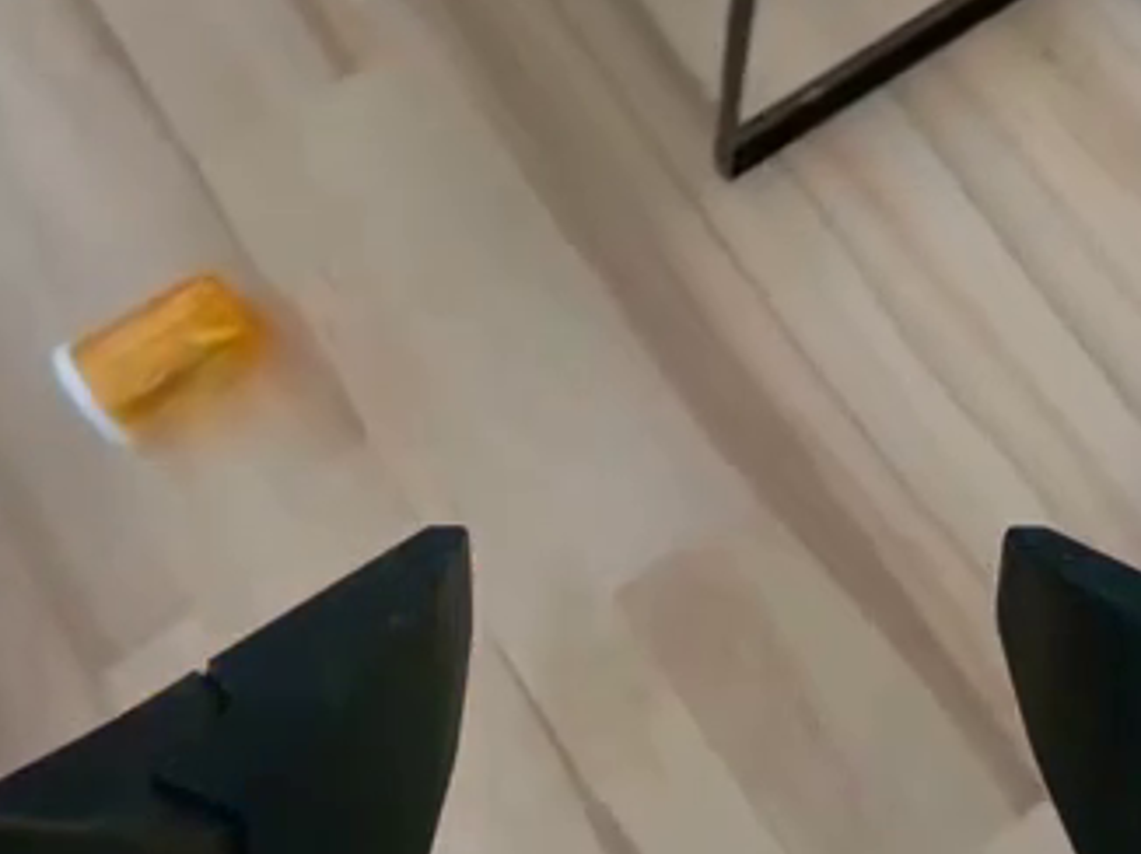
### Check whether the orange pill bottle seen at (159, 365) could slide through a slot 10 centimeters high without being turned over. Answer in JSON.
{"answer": true}

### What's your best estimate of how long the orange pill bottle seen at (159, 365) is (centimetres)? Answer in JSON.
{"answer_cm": 7.3}

